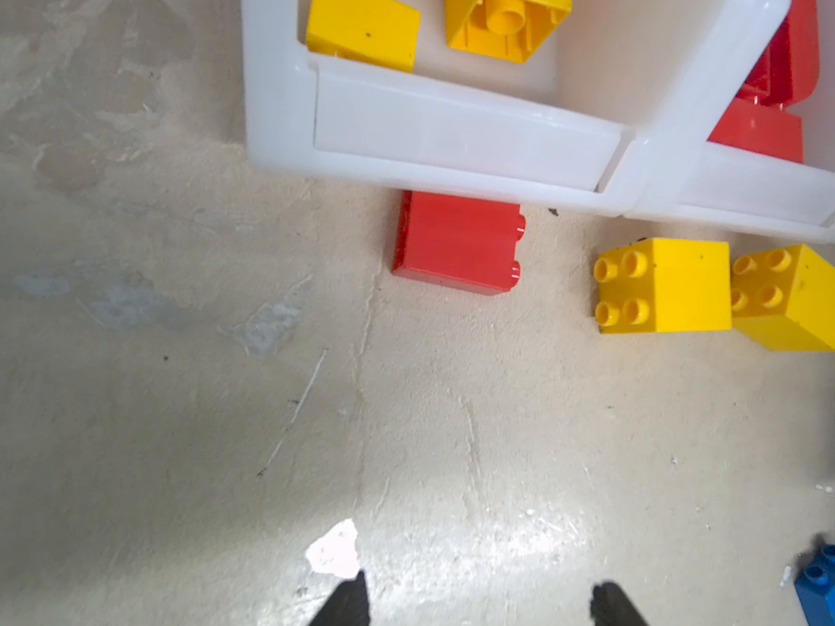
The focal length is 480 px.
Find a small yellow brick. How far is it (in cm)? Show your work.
Location: (361, 27)
Edges: (311, 8), (418, 31)
Apparent size = sqrt((418 - 311)^2 + (31 - 8)^2) = 109 px
Real size ≈ 3.0 cm
Depth = focal length * real size / apparent size = 480 * 3.0 / 109 = 13.2 cm
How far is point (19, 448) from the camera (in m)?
0.12
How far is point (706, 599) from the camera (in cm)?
21.2
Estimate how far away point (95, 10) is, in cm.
12.8
